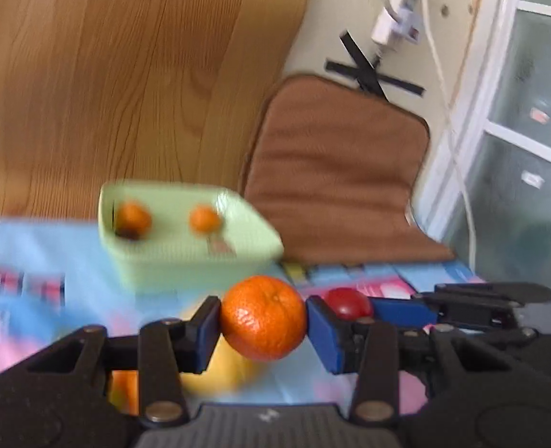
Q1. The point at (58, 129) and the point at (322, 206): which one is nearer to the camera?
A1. The point at (58, 129).

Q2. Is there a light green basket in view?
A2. Yes.

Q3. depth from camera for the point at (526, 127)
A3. 534 mm.

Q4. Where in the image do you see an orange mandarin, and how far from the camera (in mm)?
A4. (262, 318), 135 mm

